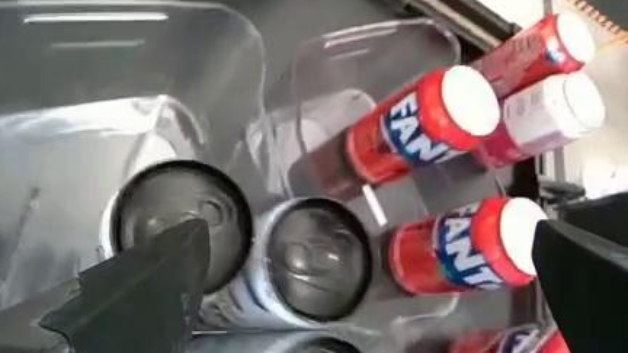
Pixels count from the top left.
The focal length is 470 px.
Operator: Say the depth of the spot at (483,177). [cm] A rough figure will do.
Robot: 51
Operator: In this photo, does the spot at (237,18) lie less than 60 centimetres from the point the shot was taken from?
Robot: Yes
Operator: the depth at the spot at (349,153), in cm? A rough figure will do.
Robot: 41
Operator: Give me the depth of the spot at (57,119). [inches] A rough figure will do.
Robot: 12
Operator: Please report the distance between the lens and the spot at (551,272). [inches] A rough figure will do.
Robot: 4
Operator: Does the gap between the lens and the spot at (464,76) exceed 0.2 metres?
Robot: Yes
